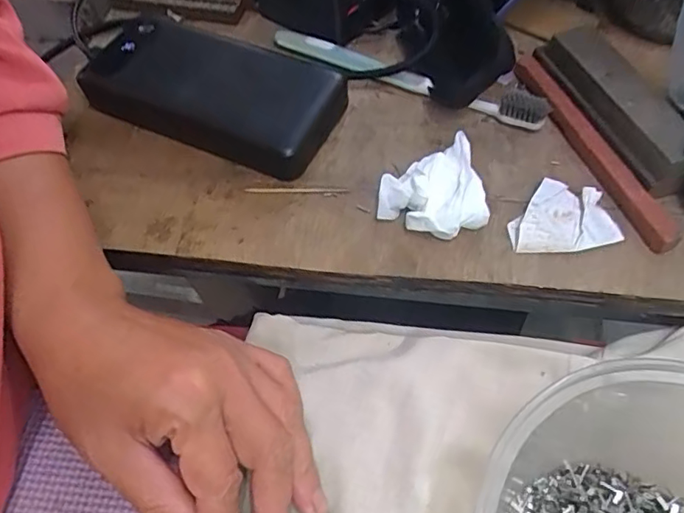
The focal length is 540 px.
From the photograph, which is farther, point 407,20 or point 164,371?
point 407,20

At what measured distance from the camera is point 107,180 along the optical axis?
31.6cm

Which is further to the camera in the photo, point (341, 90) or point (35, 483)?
point (341, 90)

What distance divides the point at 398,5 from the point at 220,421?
0.914 feet

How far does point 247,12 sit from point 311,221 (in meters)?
0.18

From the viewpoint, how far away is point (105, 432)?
0.21m

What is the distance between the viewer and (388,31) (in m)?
0.36

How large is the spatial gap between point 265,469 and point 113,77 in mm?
246

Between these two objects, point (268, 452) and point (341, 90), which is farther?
point (341, 90)

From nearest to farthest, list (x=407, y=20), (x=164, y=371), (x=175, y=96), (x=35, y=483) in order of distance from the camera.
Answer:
(x=164, y=371) → (x=35, y=483) → (x=175, y=96) → (x=407, y=20)

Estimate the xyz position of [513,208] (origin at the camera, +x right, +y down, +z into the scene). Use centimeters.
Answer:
(9.2, -2.6, 29.1)

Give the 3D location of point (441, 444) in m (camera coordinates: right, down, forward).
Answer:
(0.045, 0.086, 0.248)

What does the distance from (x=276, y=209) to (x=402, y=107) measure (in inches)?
4.13

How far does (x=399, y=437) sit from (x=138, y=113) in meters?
0.24

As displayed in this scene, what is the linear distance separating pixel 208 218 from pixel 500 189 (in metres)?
0.16

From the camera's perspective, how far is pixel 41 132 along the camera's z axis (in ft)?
0.93

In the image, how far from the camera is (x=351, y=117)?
33.2cm

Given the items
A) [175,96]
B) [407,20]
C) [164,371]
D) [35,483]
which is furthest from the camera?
[407,20]

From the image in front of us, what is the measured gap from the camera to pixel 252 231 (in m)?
0.29

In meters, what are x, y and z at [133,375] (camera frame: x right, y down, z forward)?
(-0.079, 0.045, 0.206)

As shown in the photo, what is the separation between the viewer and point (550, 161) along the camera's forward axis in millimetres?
301

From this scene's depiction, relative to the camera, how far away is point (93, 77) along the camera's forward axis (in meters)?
0.33

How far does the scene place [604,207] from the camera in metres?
0.28
